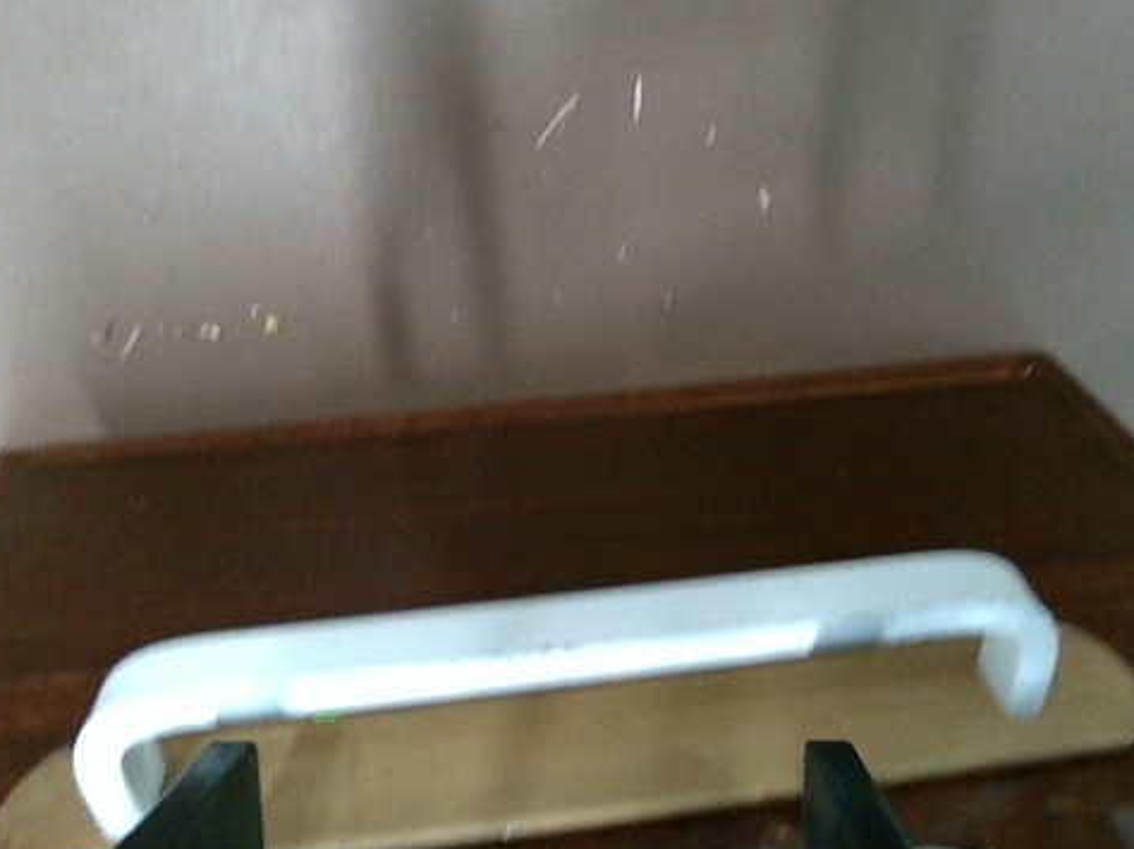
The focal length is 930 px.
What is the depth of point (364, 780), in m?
0.178
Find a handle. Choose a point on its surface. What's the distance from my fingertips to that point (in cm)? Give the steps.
Where the fingertips would meet: pixel (533, 779), depth: about 16.4 cm
Handle: pixel (563, 644), depth: about 16.5 cm
Ahead = object depth - fingertip depth = 16.5 - 16.4 = 0.1 cm
Right of the fingertips: about 0.5 cm
Down from the fingertips: about -2.4 cm
Straight-line distance = sqrt(ahead^2 + right^2 + down^2) = sqrt(0.1^2 + 0.5^2 + (-2.4)^2) = 2.5 cm
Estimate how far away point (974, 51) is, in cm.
25.5
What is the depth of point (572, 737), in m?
0.185
